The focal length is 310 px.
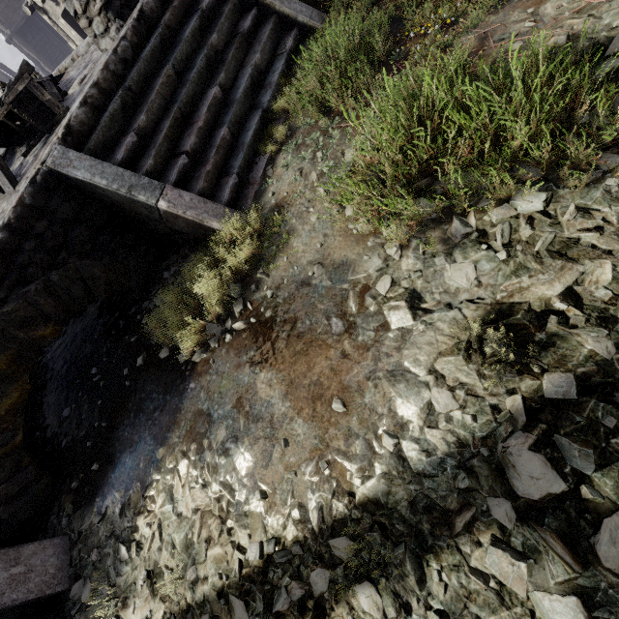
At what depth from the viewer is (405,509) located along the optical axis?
1.86 meters

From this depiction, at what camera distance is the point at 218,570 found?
2.30m

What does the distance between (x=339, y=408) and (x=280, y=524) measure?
0.92 metres

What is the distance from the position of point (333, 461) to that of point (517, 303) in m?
1.62

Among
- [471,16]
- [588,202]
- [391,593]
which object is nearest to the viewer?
[391,593]

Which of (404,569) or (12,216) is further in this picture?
(12,216)

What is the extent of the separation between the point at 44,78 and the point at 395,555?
7.90 meters

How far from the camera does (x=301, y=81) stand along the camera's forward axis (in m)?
4.03

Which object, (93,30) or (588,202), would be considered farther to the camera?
(93,30)

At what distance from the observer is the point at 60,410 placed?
4.36 metres

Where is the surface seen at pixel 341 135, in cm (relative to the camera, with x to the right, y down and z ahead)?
(37, -198, 353)

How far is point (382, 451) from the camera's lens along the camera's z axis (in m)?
2.05

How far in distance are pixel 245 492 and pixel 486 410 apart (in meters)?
1.87

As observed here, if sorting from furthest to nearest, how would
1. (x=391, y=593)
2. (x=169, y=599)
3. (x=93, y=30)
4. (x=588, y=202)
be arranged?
(x=93, y=30) → (x=169, y=599) → (x=588, y=202) → (x=391, y=593)

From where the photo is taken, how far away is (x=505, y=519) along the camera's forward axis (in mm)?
1601

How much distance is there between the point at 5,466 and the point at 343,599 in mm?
3694

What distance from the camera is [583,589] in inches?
55.2

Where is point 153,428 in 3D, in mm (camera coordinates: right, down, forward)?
(-1640, 1254, 3250)

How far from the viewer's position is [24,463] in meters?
3.37

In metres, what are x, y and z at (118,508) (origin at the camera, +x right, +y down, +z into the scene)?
(-1.89, 1.97, 3.07)

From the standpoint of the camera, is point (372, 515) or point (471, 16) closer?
point (372, 515)

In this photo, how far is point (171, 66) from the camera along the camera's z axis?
13.4 feet

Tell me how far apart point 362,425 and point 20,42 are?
30.8 m
